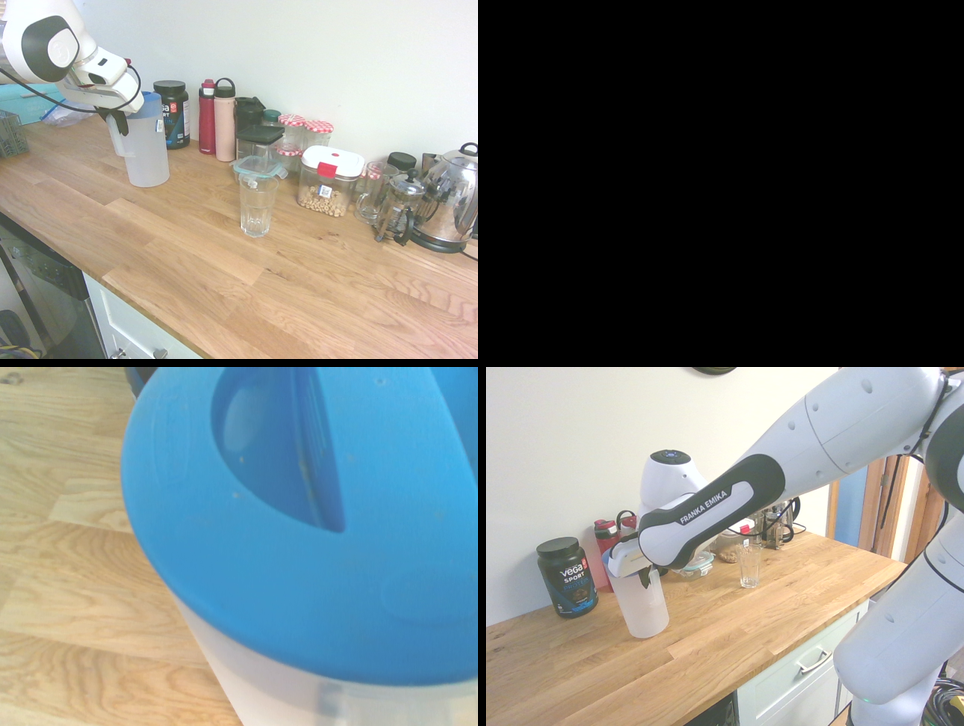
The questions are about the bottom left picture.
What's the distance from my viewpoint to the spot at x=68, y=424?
17.4 in.
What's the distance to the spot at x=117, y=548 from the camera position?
The camera is 14.7 in from the spot at x=117, y=548.
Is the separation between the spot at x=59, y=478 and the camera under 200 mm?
no
